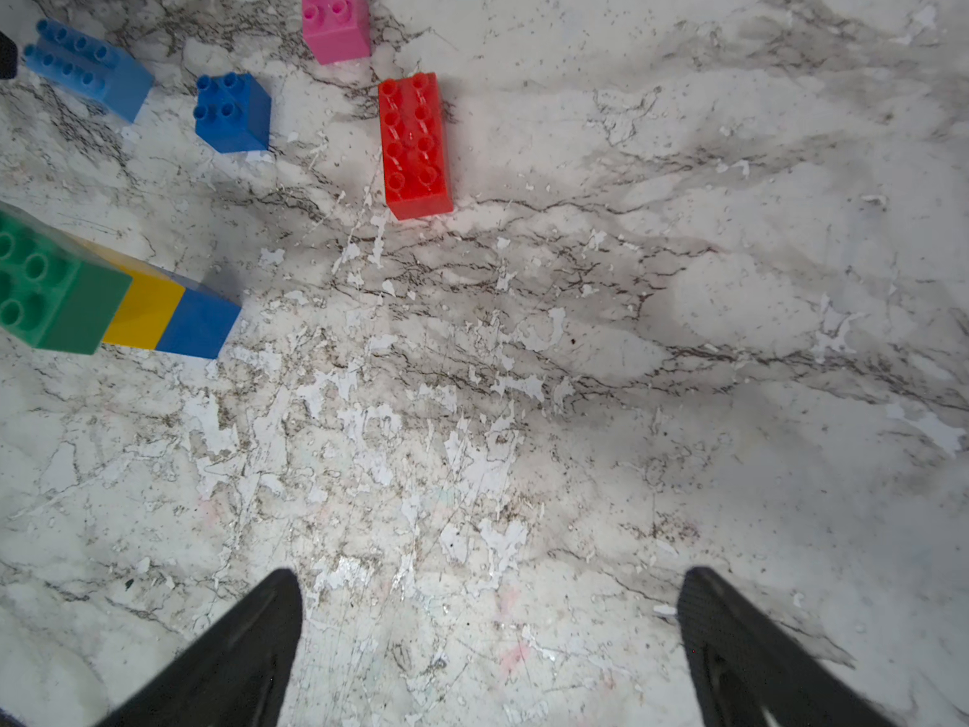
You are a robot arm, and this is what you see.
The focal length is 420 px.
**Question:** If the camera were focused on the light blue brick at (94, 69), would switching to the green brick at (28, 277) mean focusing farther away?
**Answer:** no

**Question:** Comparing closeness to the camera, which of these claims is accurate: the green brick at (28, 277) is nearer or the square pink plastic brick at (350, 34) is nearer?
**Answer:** the green brick is nearer

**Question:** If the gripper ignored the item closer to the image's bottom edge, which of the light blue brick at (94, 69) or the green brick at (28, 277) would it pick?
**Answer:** the light blue brick

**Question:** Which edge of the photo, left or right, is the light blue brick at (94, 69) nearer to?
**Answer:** left

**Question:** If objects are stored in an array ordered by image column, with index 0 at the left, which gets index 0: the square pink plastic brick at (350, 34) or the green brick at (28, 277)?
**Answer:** the green brick

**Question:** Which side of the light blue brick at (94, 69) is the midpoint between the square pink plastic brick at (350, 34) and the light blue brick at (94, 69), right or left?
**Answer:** right

